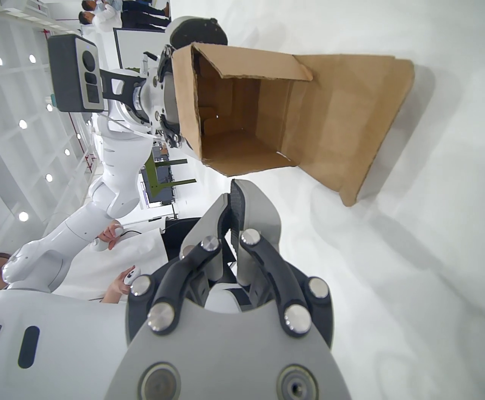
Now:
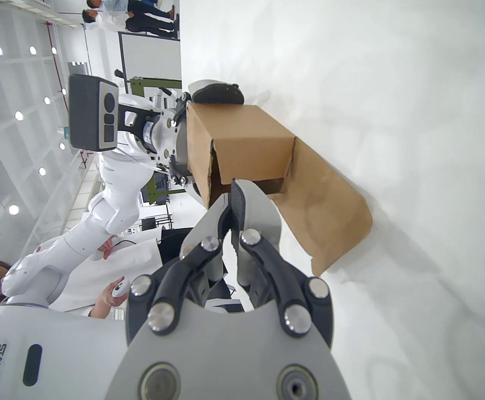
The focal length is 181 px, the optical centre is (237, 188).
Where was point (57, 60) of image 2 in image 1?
hidden
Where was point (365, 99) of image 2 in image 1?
out of view
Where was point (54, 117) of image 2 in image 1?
[58, 124]
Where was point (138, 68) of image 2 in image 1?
[134, 63]
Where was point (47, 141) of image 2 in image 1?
[51, 147]
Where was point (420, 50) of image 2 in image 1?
out of view
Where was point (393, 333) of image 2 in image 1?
[424, 244]
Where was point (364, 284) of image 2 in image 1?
[379, 194]
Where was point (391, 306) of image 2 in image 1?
[416, 208]
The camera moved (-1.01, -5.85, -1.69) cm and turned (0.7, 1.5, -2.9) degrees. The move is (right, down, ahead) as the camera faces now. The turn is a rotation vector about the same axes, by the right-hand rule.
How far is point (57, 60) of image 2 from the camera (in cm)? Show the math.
Match in image 1: hidden, so can't triangulate
Depth ~ 446.0 cm
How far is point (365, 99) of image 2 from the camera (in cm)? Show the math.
Match in image 1: out of view, so can't triangulate
Depth ~ 10.1 cm
